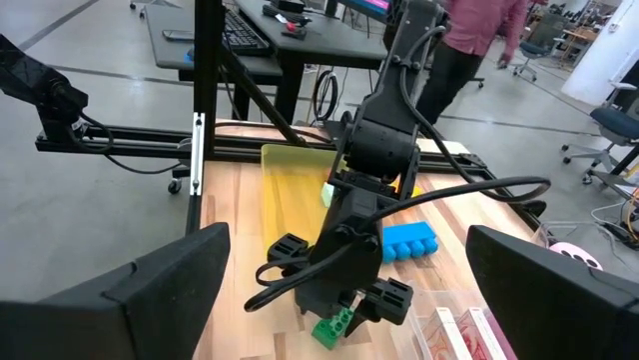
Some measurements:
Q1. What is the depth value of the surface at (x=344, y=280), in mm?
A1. The camera is 293mm from the surface at (x=344, y=280).

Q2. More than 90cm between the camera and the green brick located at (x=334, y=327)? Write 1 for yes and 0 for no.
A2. 0

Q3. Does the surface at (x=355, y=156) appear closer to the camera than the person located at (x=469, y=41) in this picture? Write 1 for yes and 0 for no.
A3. 1

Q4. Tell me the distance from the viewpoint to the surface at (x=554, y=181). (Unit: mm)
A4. Approximately 2987mm.

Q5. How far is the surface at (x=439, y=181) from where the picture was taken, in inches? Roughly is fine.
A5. Looks like 32in.

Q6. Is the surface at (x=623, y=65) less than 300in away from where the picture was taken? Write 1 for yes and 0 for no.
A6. 1

